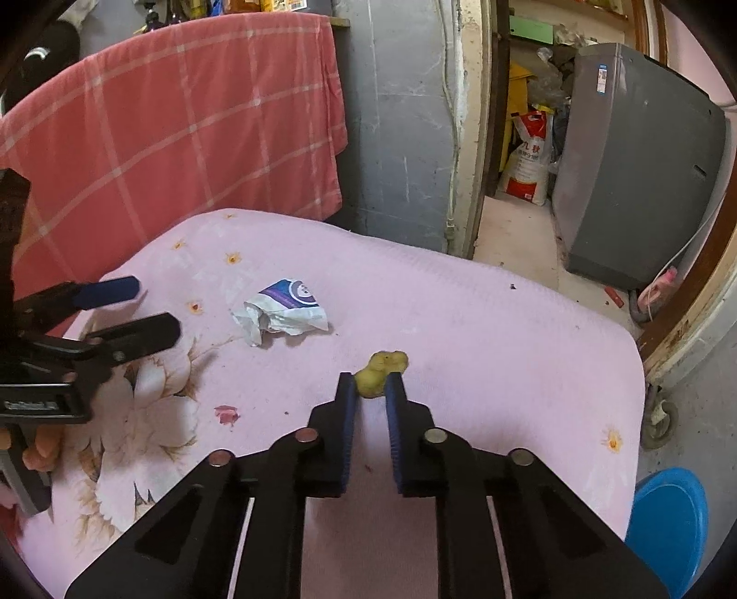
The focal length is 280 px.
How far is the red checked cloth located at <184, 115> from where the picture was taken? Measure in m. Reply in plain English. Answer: From the lens, the red checked cloth located at <184, 115> is about 0.213 m away.
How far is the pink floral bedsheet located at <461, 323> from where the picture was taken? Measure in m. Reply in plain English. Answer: From the lens, the pink floral bedsheet located at <461, 323> is about 0.145 m away.
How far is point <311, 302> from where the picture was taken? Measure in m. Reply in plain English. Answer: From the lens, point <311, 302> is about 0.147 m away.
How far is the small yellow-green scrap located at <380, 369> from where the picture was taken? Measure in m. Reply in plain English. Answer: From the lens, the small yellow-green scrap located at <380, 369> is about 0.125 m away.
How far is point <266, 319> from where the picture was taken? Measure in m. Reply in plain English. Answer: From the lens, point <266, 319> is about 0.145 m away.
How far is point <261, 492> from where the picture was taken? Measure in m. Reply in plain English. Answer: From the lens, point <261, 492> is about 0.054 m away.
